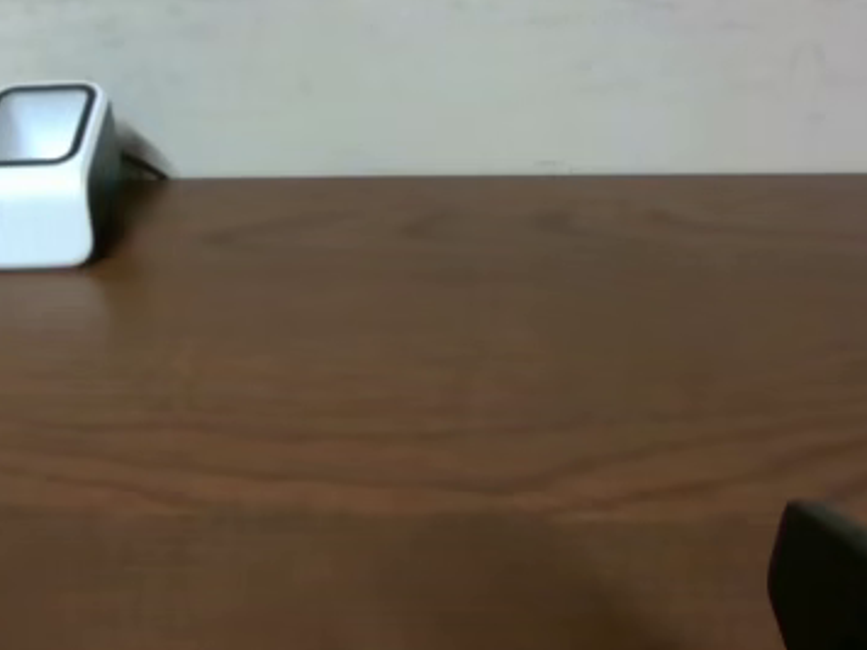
The left/right gap between the gripper fingers and the white barcode scanner at (35,174) measures 193 millimetres to the left.
Measured along the approach axis, the fingertips are short of the white barcode scanner at (35,174) by 392 millimetres.
